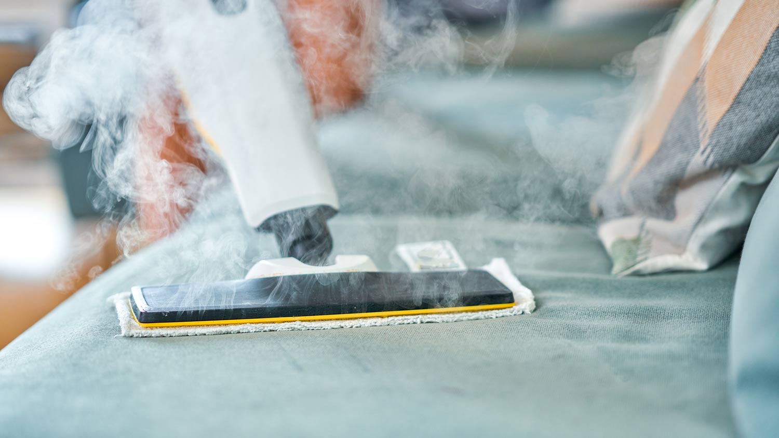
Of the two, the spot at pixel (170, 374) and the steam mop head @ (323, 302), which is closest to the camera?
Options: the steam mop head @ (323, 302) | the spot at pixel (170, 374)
the spot at pixel (170, 374)
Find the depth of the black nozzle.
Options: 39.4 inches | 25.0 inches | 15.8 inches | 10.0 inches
25.0 inches
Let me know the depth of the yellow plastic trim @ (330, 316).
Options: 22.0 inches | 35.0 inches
22.0 inches
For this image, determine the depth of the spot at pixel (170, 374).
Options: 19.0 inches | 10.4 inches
19.0 inches
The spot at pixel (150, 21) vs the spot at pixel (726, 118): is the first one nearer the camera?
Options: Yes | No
No
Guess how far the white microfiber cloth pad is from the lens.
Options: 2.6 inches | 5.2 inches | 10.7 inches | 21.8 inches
21.8 inches
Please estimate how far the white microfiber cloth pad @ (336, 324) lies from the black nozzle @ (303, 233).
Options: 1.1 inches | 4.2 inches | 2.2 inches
4.2 inches
